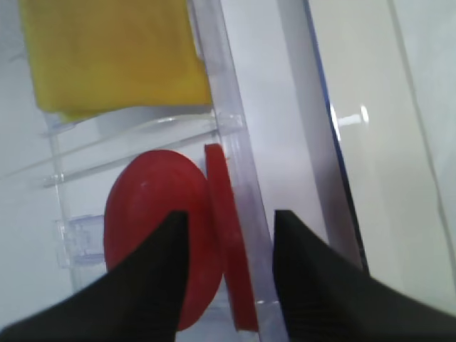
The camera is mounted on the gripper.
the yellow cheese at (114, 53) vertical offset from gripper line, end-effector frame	Up: 2 inches.
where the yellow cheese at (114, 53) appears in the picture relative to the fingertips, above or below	Above.
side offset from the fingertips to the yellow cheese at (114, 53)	Left: 2 inches.
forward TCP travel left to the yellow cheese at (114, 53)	3 inches.
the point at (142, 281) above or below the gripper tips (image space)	Below.
